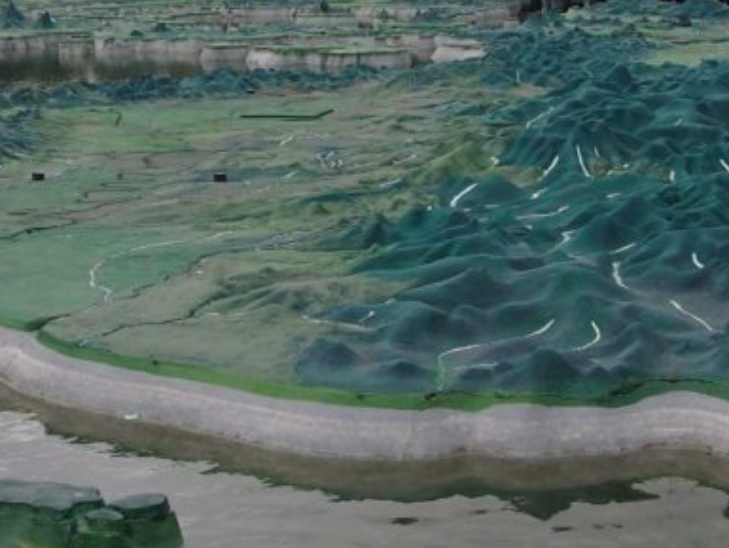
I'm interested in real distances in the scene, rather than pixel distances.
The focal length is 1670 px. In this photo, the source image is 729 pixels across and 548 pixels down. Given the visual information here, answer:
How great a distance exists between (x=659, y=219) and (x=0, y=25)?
3260 centimetres

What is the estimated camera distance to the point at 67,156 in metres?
16.6

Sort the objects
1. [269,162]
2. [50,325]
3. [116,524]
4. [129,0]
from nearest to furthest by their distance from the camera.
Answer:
[116,524]
[50,325]
[269,162]
[129,0]

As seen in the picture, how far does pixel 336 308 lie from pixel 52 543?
323 centimetres

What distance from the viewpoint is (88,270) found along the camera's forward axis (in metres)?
11.3

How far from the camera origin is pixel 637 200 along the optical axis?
36.1ft

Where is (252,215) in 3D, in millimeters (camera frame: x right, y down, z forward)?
(-861, -455, 12942)

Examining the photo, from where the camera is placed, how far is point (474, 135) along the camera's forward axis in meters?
15.0

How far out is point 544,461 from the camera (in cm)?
791

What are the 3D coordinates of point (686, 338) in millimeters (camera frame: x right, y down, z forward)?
(1690, 338, 8759)

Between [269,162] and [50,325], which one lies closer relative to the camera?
[50,325]

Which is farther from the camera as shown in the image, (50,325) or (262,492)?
(50,325)

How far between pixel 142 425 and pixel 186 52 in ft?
84.9

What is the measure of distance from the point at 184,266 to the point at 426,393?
10.9ft

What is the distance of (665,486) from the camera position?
25.1ft

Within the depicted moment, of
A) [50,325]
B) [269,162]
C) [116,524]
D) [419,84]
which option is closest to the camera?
[116,524]

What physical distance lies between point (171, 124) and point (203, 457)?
1126cm

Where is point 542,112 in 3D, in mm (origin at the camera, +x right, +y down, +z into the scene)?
(1732, -1566, 16175)

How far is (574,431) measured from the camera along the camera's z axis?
26.3 feet

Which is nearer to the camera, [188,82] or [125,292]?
[125,292]

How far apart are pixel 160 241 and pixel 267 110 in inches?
324

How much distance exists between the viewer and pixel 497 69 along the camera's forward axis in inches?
896

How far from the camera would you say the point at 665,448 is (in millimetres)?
7924
